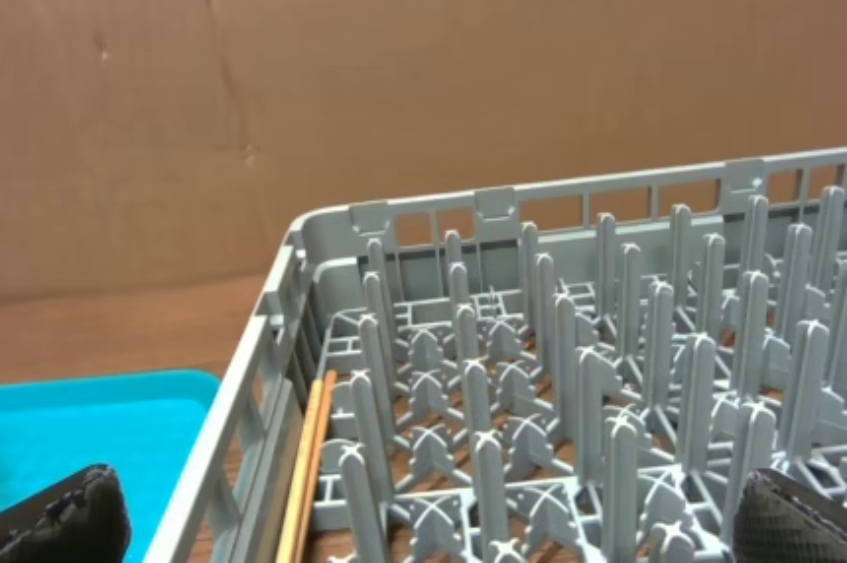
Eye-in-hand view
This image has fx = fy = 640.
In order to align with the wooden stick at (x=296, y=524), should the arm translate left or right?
Left.

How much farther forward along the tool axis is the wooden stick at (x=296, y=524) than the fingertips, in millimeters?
152 mm.

